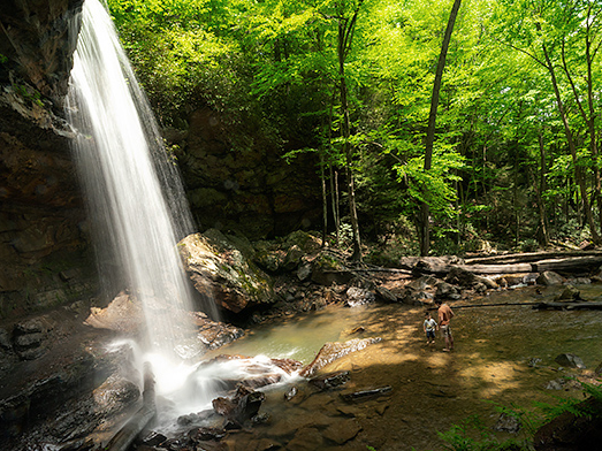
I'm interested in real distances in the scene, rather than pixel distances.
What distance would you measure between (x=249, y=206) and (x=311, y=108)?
668 centimetres

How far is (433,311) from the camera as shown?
32.2 feet

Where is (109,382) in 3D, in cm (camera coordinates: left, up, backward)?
(442, -363, -675)

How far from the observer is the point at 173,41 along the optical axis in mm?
12778

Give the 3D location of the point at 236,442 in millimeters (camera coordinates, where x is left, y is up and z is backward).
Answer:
(1035, -3445, -4687)

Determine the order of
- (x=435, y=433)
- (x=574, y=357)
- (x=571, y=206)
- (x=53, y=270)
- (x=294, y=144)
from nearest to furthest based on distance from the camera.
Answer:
(x=435, y=433), (x=574, y=357), (x=53, y=270), (x=294, y=144), (x=571, y=206)

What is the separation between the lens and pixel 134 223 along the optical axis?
10.7 metres

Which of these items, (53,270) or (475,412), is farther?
(53,270)

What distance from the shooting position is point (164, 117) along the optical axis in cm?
1297

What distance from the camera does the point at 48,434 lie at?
532 cm

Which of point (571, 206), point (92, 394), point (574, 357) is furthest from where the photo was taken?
point (571, 206)

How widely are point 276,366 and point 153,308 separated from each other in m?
5.50

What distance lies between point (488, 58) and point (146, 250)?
18359mm

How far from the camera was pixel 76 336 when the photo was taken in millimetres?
8213

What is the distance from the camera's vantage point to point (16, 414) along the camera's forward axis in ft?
17.5

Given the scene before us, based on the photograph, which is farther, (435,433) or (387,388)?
(387,388)

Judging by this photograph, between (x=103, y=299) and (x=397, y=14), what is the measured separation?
18854 mm

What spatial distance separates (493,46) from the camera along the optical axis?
52.6ft

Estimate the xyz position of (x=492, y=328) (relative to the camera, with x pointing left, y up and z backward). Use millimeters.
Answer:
(-4726, -2572, -7698)

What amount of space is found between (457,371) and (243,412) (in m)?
4.02

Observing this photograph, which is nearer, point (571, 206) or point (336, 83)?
point (336, 83)

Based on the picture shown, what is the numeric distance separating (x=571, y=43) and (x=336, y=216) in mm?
12746

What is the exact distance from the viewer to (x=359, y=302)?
12.4 m
